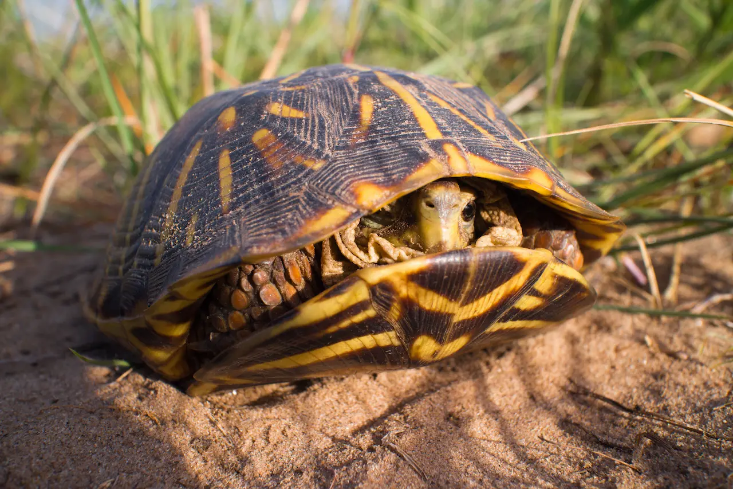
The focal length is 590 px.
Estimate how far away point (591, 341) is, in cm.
15.2
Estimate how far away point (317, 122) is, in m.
0.120
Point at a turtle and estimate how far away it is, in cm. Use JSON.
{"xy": [342, 233], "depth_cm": 11.8}
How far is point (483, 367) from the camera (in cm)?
14.3
